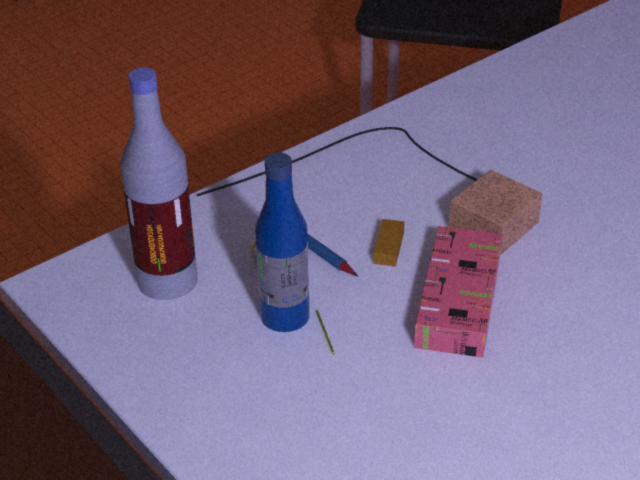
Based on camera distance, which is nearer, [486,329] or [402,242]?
[486,329]

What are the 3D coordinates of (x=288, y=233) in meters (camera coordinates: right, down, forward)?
(-0.035, -0.007, 1.376)

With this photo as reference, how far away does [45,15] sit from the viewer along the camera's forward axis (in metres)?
3.671

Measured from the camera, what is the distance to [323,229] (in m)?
1.618

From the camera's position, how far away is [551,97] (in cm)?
185.9

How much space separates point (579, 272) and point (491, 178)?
17.5cm

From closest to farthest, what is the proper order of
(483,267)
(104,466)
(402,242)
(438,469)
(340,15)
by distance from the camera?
(104,466) → (438,469) → (483,267) → (402,242) → (340,15)

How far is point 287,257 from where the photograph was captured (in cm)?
139.3

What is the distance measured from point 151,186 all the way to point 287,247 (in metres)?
0.172

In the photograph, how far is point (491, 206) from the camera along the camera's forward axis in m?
1.569

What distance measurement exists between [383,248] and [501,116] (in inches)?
14.92

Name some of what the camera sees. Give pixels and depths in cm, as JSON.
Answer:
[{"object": "block", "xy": [388, 242], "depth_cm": 156.5}, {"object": "marker", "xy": [329, 255], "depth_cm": 155.4}]

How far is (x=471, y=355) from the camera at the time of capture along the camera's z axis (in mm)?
1428

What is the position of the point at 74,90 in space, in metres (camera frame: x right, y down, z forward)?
(-0.670, -0.408, 3.341)

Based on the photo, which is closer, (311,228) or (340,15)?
(311,228)

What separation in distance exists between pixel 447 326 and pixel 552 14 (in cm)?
145.6

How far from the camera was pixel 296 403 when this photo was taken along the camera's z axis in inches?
54.15

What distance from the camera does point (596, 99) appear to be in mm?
1852
